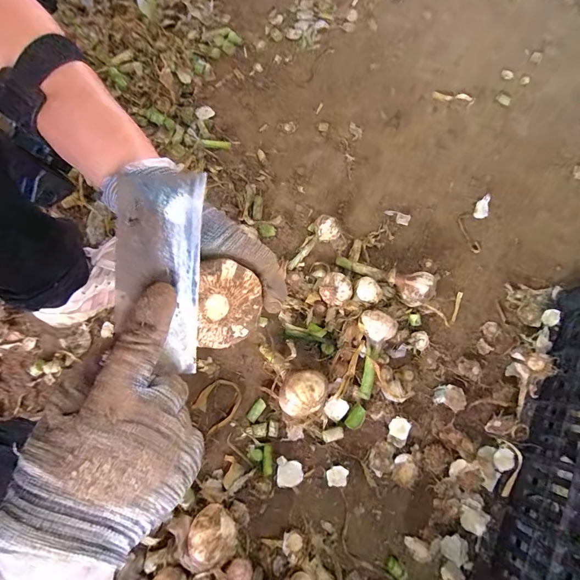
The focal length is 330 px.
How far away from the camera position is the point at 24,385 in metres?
0.472

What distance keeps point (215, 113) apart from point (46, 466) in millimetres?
603

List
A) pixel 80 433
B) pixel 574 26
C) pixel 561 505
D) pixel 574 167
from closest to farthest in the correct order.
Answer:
pixel 80 433
pixel 561 505
pixel 574 167
pixel 574 26

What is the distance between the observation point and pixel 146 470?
0.170 meters

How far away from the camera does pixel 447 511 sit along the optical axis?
1.355 feet

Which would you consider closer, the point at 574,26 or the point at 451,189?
the point at 451,189

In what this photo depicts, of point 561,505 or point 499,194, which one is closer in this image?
point 561,505

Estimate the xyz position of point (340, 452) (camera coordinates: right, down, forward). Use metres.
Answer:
(0.067, 0.217, 0.438)

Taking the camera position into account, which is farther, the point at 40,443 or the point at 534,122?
the point at 534,122

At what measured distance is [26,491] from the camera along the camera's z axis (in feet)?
0.520

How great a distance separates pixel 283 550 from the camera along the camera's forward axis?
39.6 cm

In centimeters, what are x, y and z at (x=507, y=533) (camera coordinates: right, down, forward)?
(25.9, 28.9, 38.9)

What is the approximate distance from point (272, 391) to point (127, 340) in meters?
0.311

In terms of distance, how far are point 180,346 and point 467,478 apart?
16.34 inches

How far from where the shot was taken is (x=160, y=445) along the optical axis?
0.178m

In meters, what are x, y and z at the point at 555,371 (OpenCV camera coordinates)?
(0.352, 0.108, 0.435)

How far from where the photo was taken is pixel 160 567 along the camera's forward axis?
1.260 ft

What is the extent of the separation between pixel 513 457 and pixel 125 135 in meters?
0.558

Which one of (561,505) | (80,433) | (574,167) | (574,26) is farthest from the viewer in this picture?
(574,26)

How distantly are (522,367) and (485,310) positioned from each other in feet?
0.301

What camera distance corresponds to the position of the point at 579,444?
0.360 m

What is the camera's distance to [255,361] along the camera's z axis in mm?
478

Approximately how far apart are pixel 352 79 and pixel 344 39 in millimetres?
84
